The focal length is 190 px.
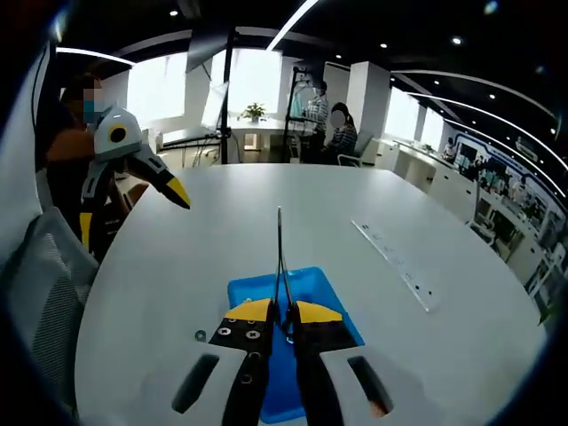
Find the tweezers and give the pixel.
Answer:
[280, 253]

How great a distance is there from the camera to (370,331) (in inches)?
8.03

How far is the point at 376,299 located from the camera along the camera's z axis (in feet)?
0.823

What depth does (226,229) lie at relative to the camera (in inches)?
14.55

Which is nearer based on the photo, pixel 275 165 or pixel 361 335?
pixel 361 335

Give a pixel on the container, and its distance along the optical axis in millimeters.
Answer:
(309, 284), 242 millimeters

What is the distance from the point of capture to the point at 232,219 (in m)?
0.399

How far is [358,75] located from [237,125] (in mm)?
3069

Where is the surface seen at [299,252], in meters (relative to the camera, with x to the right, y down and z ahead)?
(0.026, 0.064, 0.335)

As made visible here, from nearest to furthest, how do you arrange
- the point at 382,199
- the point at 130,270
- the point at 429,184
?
the point at 130,270
the point at 382,199
the point at 429,184

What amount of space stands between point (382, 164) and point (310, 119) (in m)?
1.830

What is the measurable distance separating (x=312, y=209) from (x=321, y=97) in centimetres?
226.0

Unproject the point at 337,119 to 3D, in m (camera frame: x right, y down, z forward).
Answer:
(0.582, -1.082, 1.814)

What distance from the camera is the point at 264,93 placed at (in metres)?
3.448

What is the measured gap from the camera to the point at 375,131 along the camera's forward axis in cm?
360.3

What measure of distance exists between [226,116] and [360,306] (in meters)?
0.960

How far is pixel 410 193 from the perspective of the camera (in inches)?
27.24

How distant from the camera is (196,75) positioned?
2.936 meters

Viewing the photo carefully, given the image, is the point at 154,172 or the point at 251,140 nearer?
the point at 154,172
